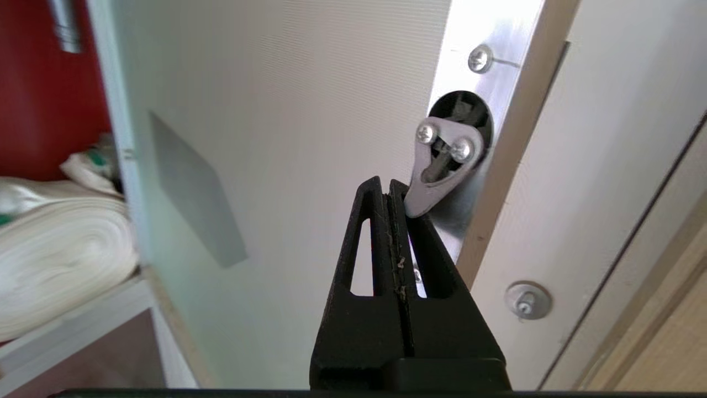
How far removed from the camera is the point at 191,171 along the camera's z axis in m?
0.480

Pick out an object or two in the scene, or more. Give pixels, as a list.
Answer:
- door [286,110]
- silver lock [527,302]
- metal latch tongue [433,177]

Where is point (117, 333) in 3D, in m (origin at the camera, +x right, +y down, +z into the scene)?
(-0.465, 0.267, 0.695)

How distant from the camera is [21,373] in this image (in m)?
0.566

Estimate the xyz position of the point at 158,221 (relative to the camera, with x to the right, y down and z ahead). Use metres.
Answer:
(-0.352, 0.043, 0.639)

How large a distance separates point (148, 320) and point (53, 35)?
0.553m

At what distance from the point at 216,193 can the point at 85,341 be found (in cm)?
45.7

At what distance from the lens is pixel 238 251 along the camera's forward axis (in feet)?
1.458

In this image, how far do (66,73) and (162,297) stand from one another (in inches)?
17.06

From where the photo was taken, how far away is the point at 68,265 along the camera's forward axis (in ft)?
2.003

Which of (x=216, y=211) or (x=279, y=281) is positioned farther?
(x=216, y=211)

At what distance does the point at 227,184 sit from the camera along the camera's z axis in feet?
1.372

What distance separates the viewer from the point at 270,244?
390 mm

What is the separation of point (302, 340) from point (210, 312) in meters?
0.243

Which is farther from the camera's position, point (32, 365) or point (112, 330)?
point (112, 330)

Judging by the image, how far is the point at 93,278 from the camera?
25.51 inches

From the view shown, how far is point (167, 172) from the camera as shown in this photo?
21.35 inches

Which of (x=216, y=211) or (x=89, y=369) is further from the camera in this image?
(x=89, y=369)
